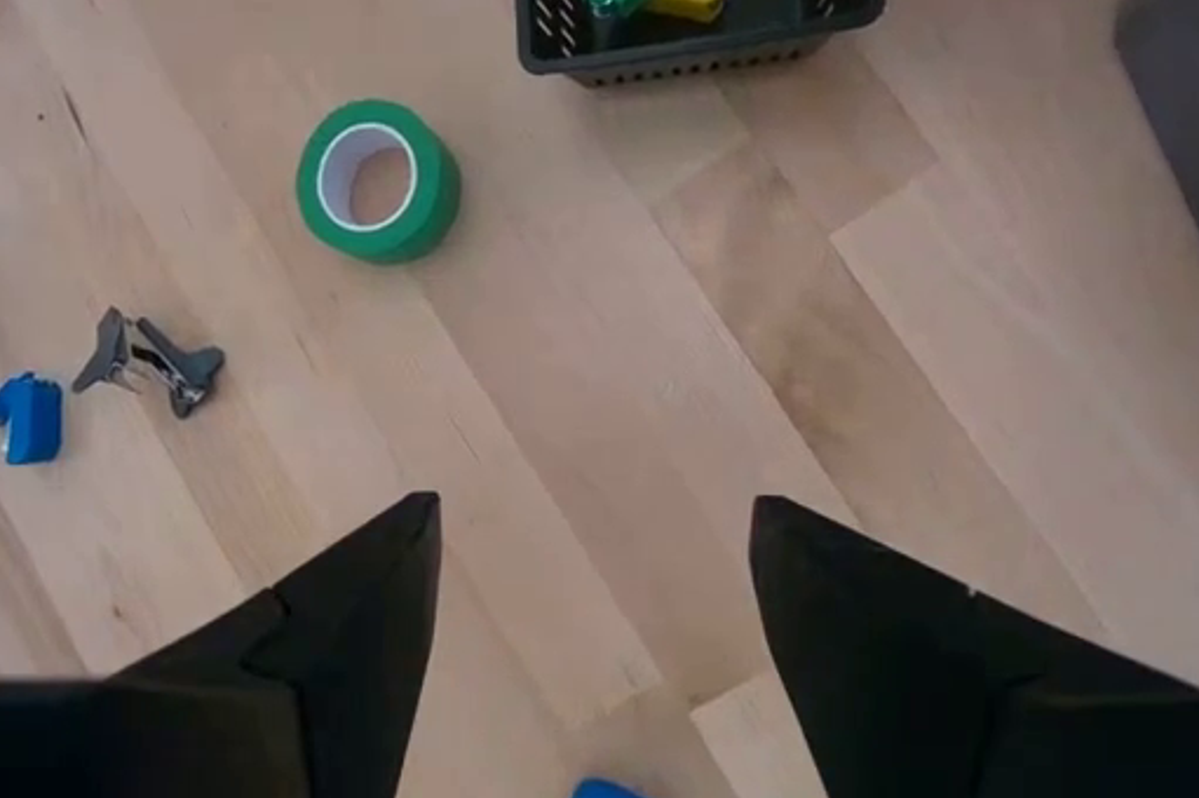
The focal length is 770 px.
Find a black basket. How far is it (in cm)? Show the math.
Position in the image: (667, 48)
Edges: (519, 32), (838, 32)
Apparent size = 838 - 519 = 319 px
Physical size ≈ 10.1 cm
Distance = focal length · physical size / apparent size = 770 · 10.1 / 319 = 24.4 cm
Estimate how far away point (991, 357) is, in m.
0.268
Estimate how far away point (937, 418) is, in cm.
27.3
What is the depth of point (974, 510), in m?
0.270
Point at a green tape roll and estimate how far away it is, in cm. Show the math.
Position in the image: (371, 127)
Edges: (306, 146), (453, 219)
Apparent size = √((453 - 306)² + (219 - 146)²) = 164 px
Physical size ≈ 6.5 cm
Distance = focal length · physical size / apparent size = 770 · 6.5 / 164 = 30.5 cm
